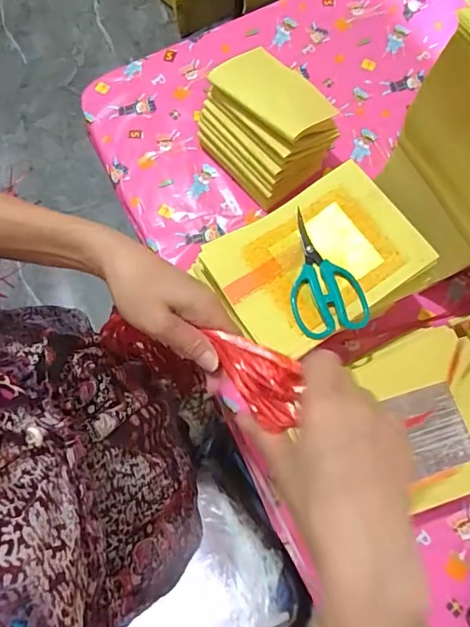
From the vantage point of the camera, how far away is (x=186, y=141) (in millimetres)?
695

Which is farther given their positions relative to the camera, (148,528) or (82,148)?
(82,148)

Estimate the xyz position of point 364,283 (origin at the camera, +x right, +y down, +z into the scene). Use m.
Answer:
(0.150, -0.038, 0.546)

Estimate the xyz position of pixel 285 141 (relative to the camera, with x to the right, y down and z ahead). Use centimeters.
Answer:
(6.3, -21.8, 56.3)

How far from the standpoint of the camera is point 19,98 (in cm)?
154.4

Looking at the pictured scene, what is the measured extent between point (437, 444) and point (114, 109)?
0.649 metres

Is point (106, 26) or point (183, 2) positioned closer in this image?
point (183, 2)

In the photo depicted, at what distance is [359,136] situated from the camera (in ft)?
2.317

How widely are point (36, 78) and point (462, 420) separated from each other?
5.510 feet

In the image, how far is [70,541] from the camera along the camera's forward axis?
270 millimetres

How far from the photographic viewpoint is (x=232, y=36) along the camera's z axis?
2.373 ft

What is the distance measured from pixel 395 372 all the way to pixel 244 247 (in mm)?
240

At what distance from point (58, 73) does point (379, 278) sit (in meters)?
1.542

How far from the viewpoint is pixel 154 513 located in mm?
459

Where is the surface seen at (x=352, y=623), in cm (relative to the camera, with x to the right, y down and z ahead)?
(5.5, 14.4, 24.5)

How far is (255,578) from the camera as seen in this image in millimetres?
797

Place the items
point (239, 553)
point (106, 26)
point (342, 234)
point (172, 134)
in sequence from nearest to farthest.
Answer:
point (342, 234) < point (172, 134) < point (239, 553) < point (106, 26)

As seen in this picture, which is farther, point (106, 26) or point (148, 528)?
point (106, 26)

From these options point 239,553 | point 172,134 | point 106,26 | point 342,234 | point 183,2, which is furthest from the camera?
point 106,26

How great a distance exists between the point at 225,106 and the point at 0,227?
376mm

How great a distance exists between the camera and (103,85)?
706mm

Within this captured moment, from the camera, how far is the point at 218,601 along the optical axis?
790mm

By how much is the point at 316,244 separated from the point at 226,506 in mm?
493
